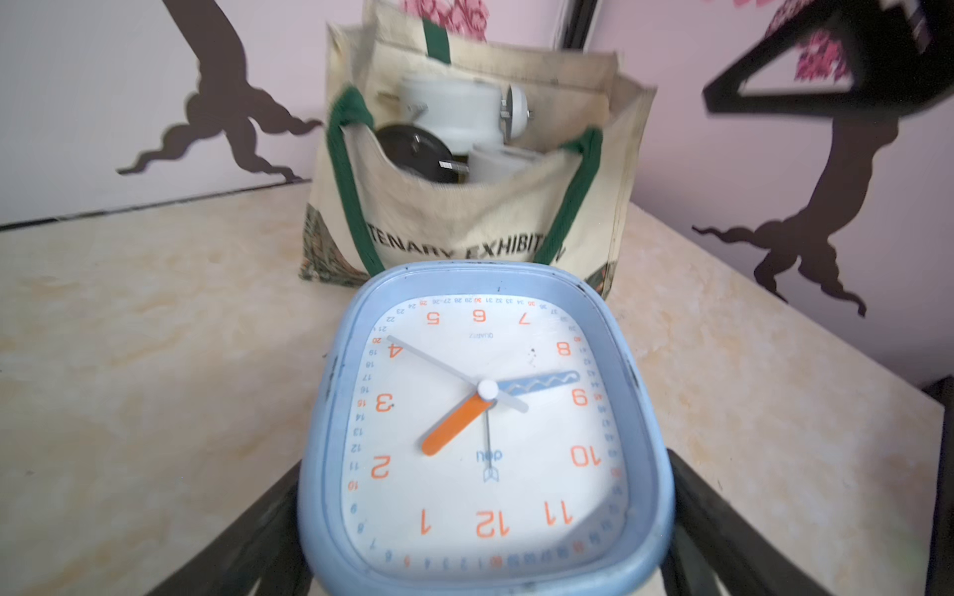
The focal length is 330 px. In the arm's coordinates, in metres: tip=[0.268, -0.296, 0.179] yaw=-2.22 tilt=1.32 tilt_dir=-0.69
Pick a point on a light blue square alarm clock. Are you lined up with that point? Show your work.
Light blue square alarm clock: pixel (488, 475)
Spot straight below the gripper: (481, 473)
Offset right in the picture ≈ 0.000 m
Offset up in the picture ≈ -0.002 m
Picture right, in the arm's axes = (cos(yaw), sin(yaw)) = (cos(-2.22), sin(-2.22)) = (-0.605, -0.797)
Picture up, in the arm's axes = (-sin(yaw), cos(yaw)) = (0.797, -0.605)
Move = offset right × picture right + offset up × picture up = 0.000 × (-0.605, -0.797) + (-0.002) × (0.797, -0.605) = (-0.002, 0.001) m
New position = tip + move = (0.268, -0.296) + (-0.002, 0.001) = (0.266, -0.295) m
Length of the move = √((-0.002)² + 0.001²) = 0.002 m
Lined up (within 0.02 m)? 0.002 < 0.02, so yes
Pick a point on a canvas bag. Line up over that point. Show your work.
Canvas bag: pixel (382, 218)
Spot straight below the gripper: (481, 473)
Offset right in the picture ≈ -0.062 m
Offset up in the picture ≈ 0.158 m
Picture right, in the arm's axes = (cos(yaw), sin(yaw)) = (cos(-2.22), sin(-2.22)) = (-0.605, -0.797)
Picture up, in the arm's axes = (-sin(yaw), cos(yaw)) = (0.797, -0.605)
Move = offset right × picture right + offset up × picture up = -0.062 × (-0.605, -0.797) + 0.158 × (0.797, -0.605) = (0.163, -0.046) m
New position = tip + move = (0.268, -0.296) + (0.163, -0.046) = (0.431, -0.342) m
Length of the move = √(0.163² + (-0.046)²) = 0.169 m
Lined up before the move (within 0.02 m)? 0.169 ≥ 0.02, so no
